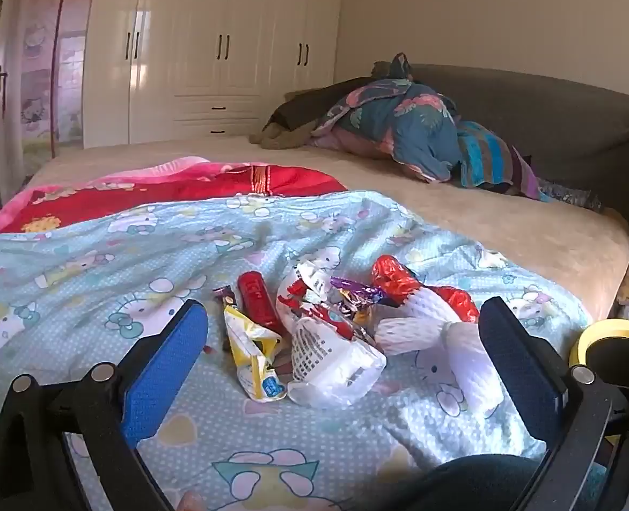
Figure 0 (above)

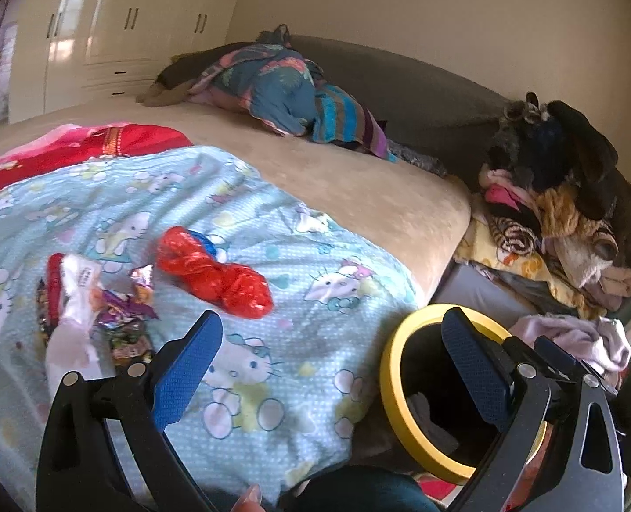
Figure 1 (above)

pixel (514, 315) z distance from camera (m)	0.829
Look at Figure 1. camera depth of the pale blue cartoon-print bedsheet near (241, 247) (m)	0.372
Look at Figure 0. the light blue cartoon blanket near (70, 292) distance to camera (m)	0.339
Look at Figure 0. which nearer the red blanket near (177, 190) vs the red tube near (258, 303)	red tube
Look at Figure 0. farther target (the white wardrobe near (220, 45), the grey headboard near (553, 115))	white wardrobe
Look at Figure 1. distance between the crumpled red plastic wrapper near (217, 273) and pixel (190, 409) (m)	0.146
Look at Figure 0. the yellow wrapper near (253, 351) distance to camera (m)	0.291
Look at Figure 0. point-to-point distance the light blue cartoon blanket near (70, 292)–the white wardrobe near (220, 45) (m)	2.720
